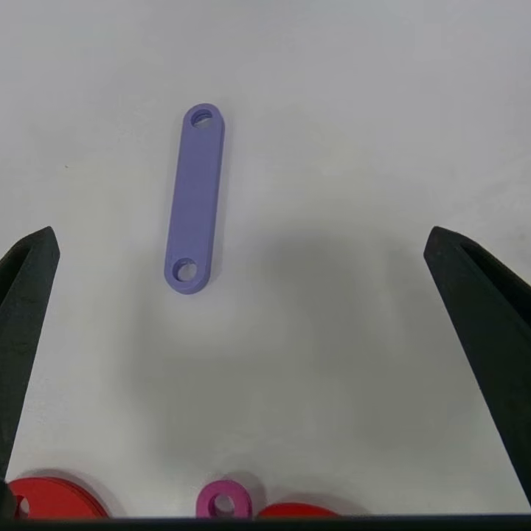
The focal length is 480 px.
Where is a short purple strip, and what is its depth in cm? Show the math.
Pixel: (194, 200)
Edges: (172, 196), (218, 201)
Size in pixels = sqrt((218 - 172)^2 + (201 - 196)^2) = 46 px
Actual size: about 2.0 cm
Distance from the camera = focal length * actual size / size in pixels = 480 * 2.0 / 46 = 20.9 cm
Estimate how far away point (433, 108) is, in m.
0.19
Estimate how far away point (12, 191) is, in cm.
23.7
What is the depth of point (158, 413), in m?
0.18
